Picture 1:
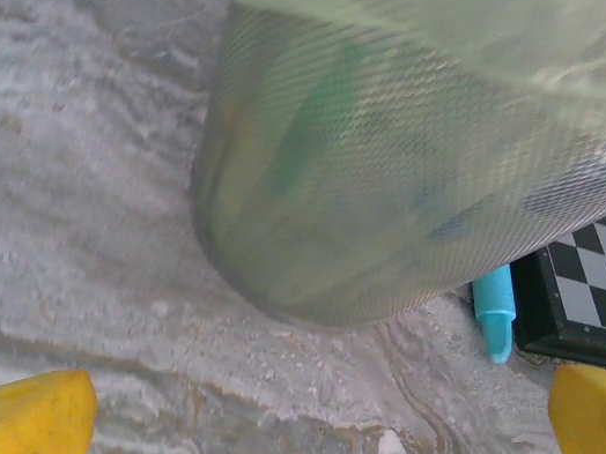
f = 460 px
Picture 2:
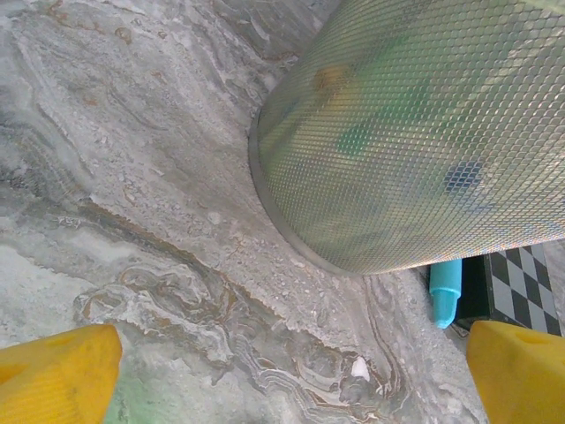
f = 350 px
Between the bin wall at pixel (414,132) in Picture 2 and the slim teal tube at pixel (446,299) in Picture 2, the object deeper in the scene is the slim teal tube.
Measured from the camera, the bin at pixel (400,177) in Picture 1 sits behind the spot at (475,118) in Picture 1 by 0.035 m.
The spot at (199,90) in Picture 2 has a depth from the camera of 0.303 m.
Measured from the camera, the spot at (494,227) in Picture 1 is 0.194 m away.
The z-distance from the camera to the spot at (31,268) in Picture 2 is 0.191 m.
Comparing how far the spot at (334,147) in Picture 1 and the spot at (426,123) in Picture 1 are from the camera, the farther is the spot at (334,147) in Picture 1.
